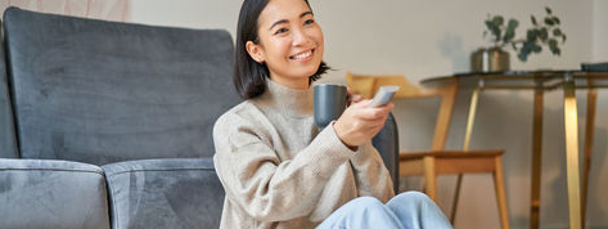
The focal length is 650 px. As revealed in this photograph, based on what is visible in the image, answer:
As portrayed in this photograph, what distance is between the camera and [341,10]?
2678 millimetres

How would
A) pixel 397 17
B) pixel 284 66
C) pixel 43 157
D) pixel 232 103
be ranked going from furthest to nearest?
pixel 397 17 → pixel 232 103 → pixel 43 157 → pixel 284 66

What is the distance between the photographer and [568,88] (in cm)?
221

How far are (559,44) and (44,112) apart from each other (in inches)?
95.2

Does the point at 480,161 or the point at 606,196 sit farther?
the point at 606,196

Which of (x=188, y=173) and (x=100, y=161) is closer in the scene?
(x=188, y=173)

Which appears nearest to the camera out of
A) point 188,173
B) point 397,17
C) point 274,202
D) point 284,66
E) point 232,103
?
point 274,202

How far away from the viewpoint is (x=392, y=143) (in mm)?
1487

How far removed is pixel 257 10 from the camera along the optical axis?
3.88ft

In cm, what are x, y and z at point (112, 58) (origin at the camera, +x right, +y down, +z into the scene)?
(-57, -16, 192)

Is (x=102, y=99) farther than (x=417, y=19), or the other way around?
(x=417, y=19)

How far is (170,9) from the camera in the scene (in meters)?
2.40

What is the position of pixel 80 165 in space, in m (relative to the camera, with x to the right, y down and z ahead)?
(-0.46, 0.10, 1.33)

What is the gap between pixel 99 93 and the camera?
184cm

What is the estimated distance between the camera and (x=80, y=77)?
184 cm

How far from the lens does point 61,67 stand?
1829 millimetres

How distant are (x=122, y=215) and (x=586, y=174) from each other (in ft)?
7.68

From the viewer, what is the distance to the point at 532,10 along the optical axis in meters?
3.11

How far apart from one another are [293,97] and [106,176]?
458mm

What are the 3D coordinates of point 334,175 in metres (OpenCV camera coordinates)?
(0.05, 0.10, 1.02)

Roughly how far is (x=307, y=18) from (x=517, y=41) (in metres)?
1.75

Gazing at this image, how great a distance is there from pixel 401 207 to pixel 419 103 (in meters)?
1.90

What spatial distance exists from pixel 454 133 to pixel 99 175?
1.94m
